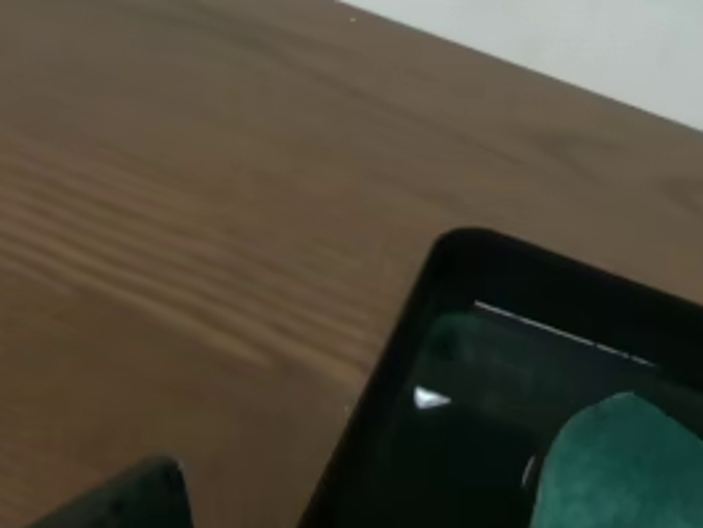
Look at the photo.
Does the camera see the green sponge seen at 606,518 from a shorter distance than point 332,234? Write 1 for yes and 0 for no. 1
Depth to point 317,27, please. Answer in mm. It's 581 mm away.
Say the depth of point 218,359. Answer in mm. Roughly 336 mm.
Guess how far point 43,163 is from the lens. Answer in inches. Estimated at 16.2 in.
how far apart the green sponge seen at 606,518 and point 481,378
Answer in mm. Approximately 90 mm.
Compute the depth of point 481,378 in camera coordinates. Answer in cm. Point 481,378 sits about 34.4 cm away.
